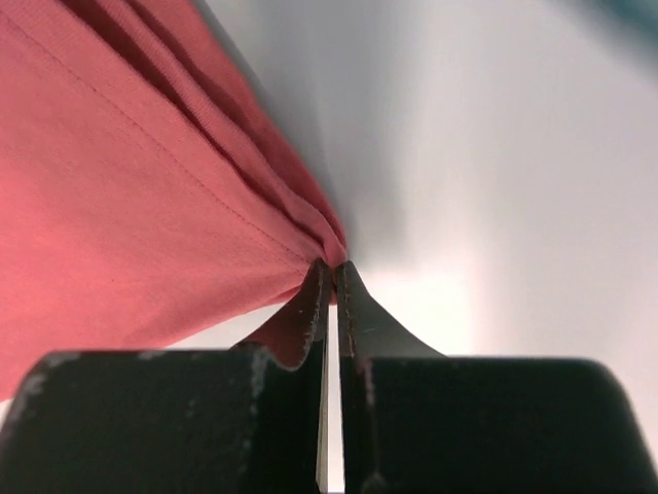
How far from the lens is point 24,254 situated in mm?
164

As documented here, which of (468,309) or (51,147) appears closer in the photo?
(51,147)

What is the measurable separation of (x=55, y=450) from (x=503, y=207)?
0.16 metres

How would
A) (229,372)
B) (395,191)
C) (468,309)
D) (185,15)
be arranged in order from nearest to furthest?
(229,372)
(185,15)
(395,191)
(468,309)

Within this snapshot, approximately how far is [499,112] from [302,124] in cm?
6.8

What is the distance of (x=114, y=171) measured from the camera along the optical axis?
0.14 m

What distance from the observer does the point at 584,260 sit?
6.65 inches

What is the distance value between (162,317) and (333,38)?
0.14 meters

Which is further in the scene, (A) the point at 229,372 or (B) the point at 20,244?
(B) the point at 20,244

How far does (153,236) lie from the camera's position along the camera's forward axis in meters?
0.15

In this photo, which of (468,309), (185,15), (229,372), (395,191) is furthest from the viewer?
(468,309)

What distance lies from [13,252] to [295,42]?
0.476 feet

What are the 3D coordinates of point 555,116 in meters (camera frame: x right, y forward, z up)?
(0.078, 0.132, 0.048)

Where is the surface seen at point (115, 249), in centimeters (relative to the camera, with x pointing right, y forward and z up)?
(-8.8, 16.1, 0.3)

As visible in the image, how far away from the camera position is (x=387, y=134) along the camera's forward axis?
0.14 meters

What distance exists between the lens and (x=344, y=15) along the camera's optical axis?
0.384ft

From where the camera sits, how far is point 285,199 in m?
0.15

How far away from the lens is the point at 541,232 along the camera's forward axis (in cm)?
16.1

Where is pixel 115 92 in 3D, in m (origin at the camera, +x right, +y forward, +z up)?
(-0.072, 0.129, 0.056)

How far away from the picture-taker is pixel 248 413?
3.3 centimetres

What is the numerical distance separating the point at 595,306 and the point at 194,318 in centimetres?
18.9

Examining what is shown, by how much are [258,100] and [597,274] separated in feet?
0.54
